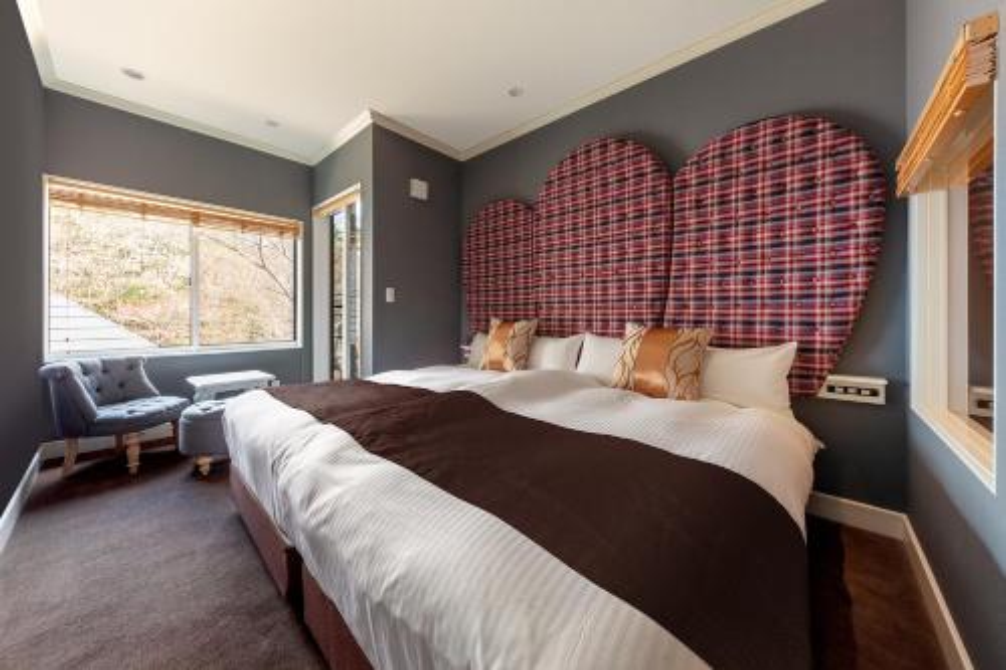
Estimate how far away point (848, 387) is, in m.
1.923
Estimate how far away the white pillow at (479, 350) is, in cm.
337.4
